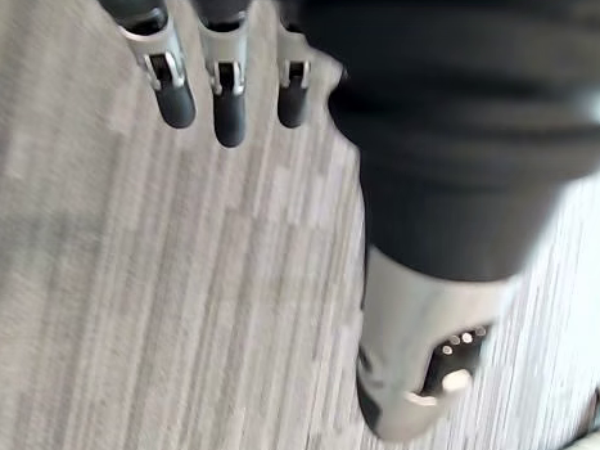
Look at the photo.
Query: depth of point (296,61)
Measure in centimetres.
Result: 14.5 cm
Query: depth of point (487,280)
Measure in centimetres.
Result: 7.3 cm
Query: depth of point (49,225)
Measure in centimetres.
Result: 53.5 cm
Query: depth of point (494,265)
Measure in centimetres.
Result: 7.0 cm
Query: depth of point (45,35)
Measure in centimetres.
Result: 50.1 cm
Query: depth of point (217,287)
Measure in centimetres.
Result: 74.3 cm
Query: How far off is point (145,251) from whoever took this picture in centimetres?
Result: 63.5 cm
